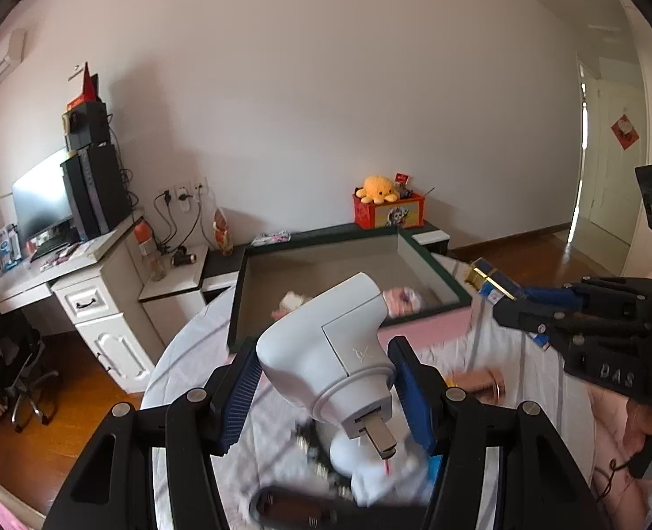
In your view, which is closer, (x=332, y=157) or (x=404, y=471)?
(x=404, y=471)

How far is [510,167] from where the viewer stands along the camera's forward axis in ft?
5.286

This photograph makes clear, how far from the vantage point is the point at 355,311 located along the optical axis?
0.100 metres

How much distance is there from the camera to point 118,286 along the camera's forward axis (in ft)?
2.672

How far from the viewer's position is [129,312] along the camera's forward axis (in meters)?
0.861

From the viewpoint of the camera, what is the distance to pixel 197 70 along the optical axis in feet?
3.027

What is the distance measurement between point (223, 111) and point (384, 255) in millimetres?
1072

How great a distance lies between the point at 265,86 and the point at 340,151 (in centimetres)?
50.4

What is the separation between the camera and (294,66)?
104.2 cm

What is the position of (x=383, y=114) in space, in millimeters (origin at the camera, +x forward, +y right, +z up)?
(1260, 302, 793)

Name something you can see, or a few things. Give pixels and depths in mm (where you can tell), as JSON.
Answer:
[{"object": "white desk", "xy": [99, 297], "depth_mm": 740}, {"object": "dark case", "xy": [329, 509]}, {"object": "white plug-in adapter", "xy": [329, 352], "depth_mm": 92}, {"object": "copper cylinder", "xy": [483, 382], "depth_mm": 203}]

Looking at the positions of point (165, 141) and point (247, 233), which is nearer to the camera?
point (165, 141)

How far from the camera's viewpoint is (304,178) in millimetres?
1318

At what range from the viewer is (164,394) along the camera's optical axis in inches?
10.07

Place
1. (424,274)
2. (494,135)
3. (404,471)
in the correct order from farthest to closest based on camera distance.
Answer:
1. (494,135)
2. (424,274)
3. (404,471)

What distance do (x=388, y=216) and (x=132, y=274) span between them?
121.1 centimetres

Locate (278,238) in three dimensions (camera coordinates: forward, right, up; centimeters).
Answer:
(132.8, -23.2, 12.9)

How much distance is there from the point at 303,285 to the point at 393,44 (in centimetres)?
144.0
